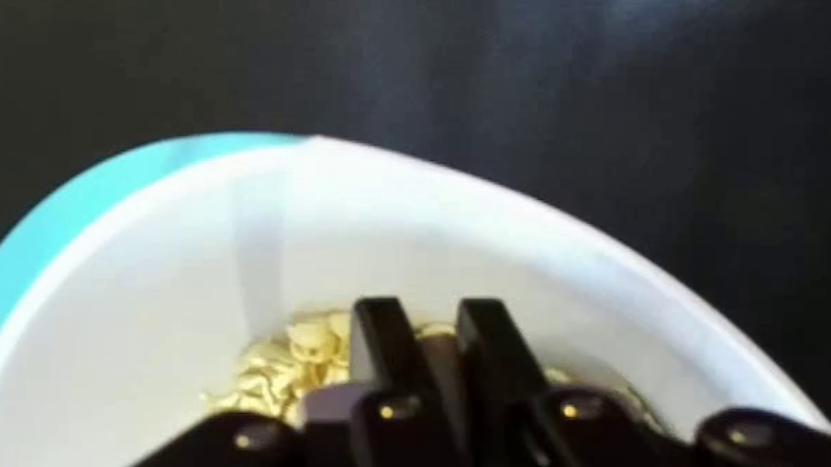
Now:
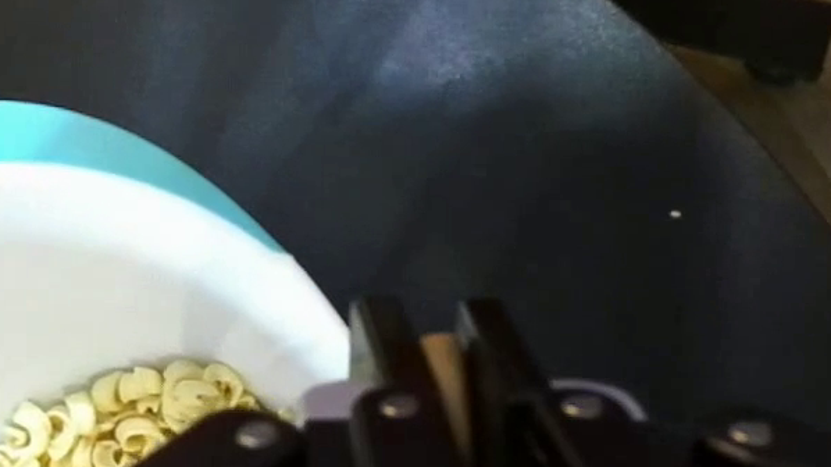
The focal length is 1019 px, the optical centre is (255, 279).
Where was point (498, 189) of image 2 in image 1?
[782, 77]
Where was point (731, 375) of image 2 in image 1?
out of view
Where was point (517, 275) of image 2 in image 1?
out of view
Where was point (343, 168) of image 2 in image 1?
[589, 114]
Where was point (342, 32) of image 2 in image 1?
out of view
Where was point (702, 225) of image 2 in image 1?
out of view
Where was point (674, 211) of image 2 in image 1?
out of view
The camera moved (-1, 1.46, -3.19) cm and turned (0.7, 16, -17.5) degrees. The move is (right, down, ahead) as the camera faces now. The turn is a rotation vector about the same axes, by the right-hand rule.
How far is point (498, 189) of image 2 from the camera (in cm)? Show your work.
In image 1: (782, 77)
Lens distortion: small
Corrected for the turn = (782, 77) rotated by (-0.7, -16, 17.5) degrees = (492, 219)
Parallax in y = 219 - 189 = 30 px
Pixels from centre = 219 - 279 = -60 px
Depth = (focal length × move down - pixels from centre × move ahead) / parallax = (1019 × 1.46 - (-60) × (-3.19)) / 30 = (1487.74 - 191.4) / 30 = 1296.34 / 30 = 43.2 cm
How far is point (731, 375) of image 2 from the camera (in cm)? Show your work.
In image 1: out of view, so can't triangulate
Depth ≈ 40.0 cm
